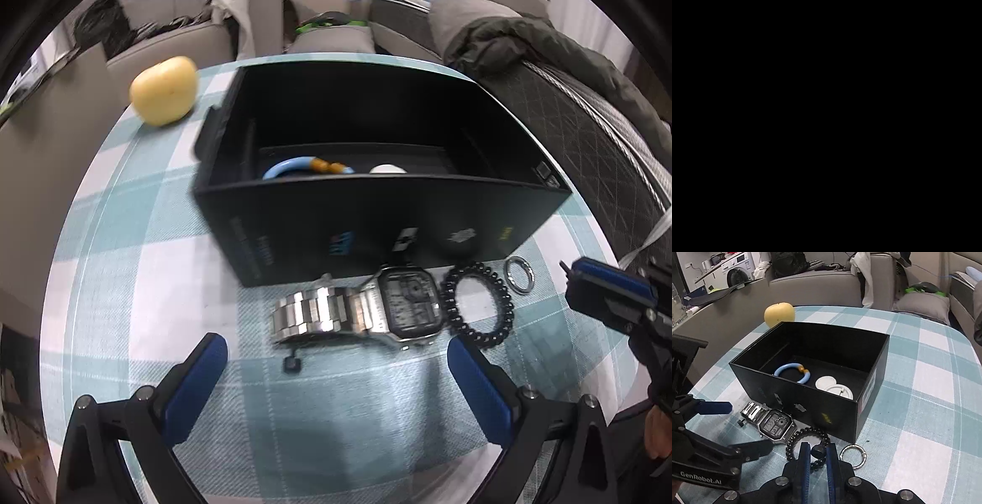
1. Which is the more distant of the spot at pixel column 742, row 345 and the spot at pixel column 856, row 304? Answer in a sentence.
Comparing the spot at pixel column 742, row 345 with the spot at pixel column 856, row 304, the object at greater depth is the spot at pixel column 856, row 304.
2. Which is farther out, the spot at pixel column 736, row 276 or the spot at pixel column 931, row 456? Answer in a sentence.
For the spot at pixel column 736, row 276 versus the spot at pixel column 931, row 456, the deeper object is the spot at pixel column 736, row 276.
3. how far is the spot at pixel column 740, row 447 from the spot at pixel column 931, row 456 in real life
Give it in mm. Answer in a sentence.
A string stretched from the spot at pixel column 931, row 456 to the spot at pixel column 740, row 447 would measure 198 millimeters.
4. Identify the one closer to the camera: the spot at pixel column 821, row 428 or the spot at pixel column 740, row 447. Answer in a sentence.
The spot at pixel column 821, row 428 and the spot at pixel column 740, row 447 differ in depth, and the closer of them is the spot at pixel column 740, row 447.
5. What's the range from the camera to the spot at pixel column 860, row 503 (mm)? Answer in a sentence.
The range from the camera to the spot at pixel column 860, row 503 is 59 millimeters.
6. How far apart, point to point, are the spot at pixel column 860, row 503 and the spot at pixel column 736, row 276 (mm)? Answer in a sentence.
From the spot at pixel column 860, row 503 to the spot at pixel column 736, row 276 it is 2406 millimeters.
